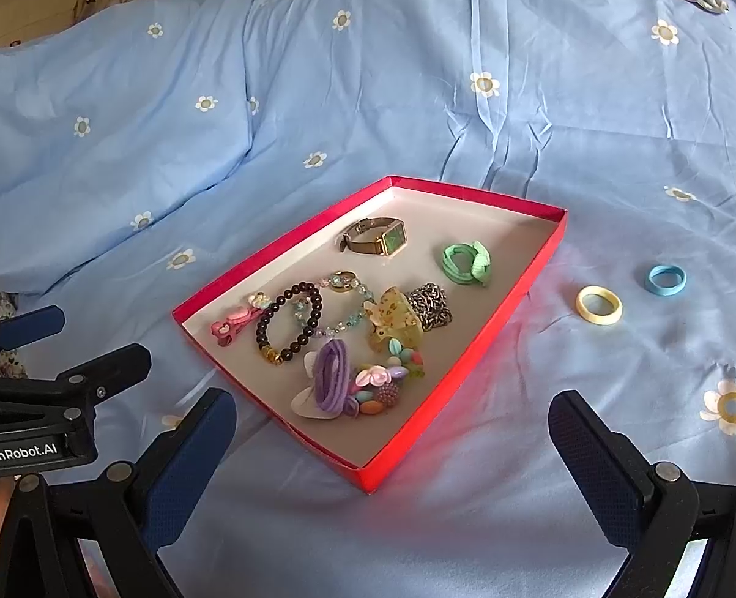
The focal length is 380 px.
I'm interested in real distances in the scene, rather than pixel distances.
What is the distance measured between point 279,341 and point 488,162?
39.5 centimetres

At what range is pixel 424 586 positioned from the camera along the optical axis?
0.386 ft

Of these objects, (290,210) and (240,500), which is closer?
(240,500)

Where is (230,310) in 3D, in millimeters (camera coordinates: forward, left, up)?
(308, 117, -10)

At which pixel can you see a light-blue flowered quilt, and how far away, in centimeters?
[503, 119], 48.0 centimeters

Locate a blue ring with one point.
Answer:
[668,280]

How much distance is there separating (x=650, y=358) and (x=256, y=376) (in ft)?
0.843

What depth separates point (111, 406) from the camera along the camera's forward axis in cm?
25.5

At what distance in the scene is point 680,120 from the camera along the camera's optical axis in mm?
342

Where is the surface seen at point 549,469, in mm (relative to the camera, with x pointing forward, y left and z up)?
(146, -81, -79)

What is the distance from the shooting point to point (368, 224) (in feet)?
1.242

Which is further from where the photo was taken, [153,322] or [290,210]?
[290,210]

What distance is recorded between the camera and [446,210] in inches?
15.15

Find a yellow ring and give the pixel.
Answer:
(598, 303)

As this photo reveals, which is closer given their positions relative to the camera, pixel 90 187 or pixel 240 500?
pixel 240 500

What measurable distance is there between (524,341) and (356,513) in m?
0.143

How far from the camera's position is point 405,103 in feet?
1.834

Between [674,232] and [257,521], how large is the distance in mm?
381

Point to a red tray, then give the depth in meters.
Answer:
(446,382), 0.187 meters

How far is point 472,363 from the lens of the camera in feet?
0.686

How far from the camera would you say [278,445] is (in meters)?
0.195
